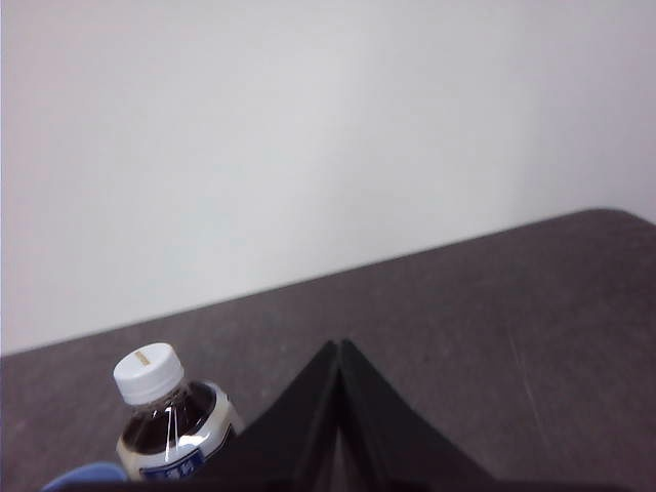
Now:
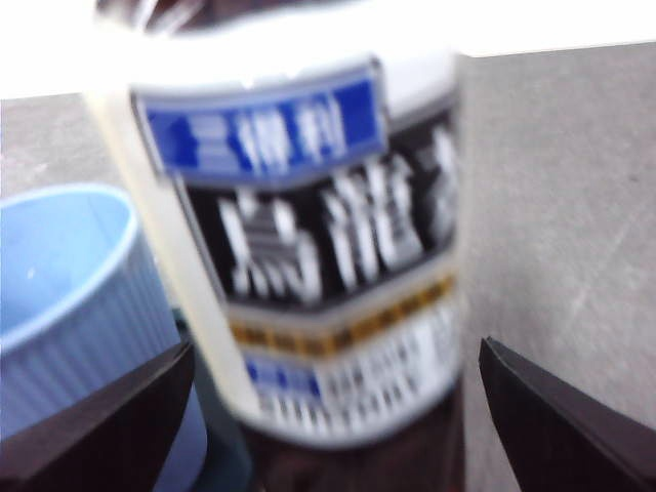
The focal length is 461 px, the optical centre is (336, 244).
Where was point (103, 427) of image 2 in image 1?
on the gripper
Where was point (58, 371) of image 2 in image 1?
out of view
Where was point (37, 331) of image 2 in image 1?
out of view
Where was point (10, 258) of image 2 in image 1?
out of view
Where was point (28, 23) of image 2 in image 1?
out of view
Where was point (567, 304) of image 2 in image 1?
hidden
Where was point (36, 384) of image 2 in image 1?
out of view
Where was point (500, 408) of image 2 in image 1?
on the gripper
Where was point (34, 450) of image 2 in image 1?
on the gripper
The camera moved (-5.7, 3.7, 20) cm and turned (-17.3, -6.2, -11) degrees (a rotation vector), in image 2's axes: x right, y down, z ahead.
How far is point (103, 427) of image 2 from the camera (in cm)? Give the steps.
Match in image 1: it moves with the camera, so can't triangulate
Estimated depth ≈ 8.2 cm
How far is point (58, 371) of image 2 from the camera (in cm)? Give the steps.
Match in image 1: out of view, so can't triangulate
Estimated depth ≈ 11.5 cm
